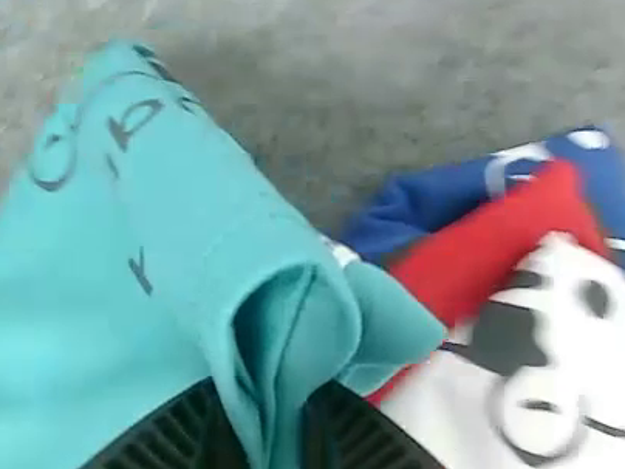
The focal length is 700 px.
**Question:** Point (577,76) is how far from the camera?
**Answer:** around 11.1 inches

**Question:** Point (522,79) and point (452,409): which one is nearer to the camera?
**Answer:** point (452,409)

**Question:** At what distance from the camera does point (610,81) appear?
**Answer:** around 11.1 inches

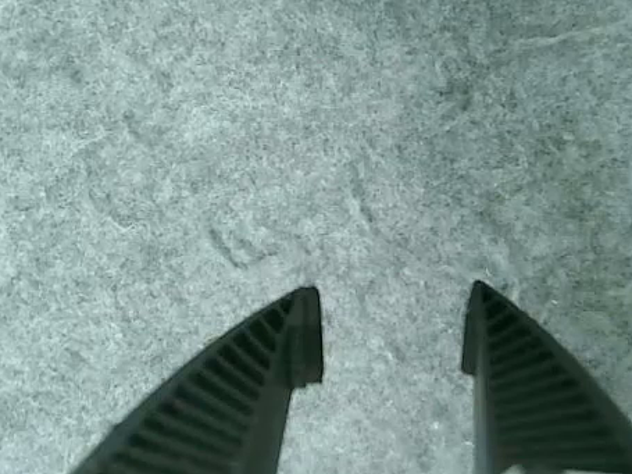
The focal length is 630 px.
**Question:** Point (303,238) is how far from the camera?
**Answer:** around 8.7 inches

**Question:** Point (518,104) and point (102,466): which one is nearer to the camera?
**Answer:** point (102,466)

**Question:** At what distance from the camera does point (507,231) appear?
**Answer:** around 8.5 inches

